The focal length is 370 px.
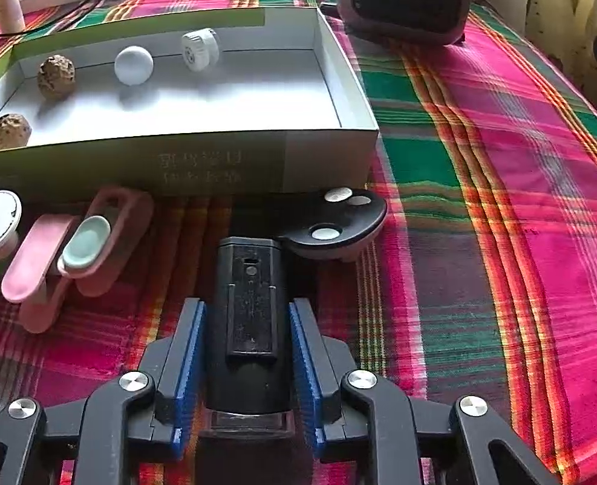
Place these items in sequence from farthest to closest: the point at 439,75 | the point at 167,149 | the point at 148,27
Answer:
the point at 439,75 > the point at 148,27 > the point at 167,149

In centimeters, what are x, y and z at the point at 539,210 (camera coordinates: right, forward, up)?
(13.4, 17.4, 1.4)

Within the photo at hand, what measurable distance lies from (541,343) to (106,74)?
0.993ft

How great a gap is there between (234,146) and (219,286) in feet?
0.181

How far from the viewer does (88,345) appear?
11.6 centimetres

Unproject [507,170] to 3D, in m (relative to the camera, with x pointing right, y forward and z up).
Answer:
(0.124, 0.190, 0.039)

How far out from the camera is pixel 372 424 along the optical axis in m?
0.069

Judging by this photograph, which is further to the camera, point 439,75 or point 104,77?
point 439,75

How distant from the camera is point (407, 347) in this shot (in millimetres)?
128

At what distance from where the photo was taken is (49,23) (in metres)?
0.300

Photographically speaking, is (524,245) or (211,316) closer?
(211,316)

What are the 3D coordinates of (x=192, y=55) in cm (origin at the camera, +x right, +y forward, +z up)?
(-6.5, 20.9, 12.0)

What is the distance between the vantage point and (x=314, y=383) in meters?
0.081

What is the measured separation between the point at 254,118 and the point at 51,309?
0.141 metres

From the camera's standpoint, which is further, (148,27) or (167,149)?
(148,27)

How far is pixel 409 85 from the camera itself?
0.767 ft

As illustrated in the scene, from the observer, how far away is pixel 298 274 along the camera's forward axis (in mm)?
143

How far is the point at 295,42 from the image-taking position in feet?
0.791

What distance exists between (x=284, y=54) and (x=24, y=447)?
26.3cm

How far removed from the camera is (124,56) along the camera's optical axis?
0.195 meters

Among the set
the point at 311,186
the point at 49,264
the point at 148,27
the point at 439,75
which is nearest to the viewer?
the point at 49,264

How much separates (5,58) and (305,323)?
0.930 feet

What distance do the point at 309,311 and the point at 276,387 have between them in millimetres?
25
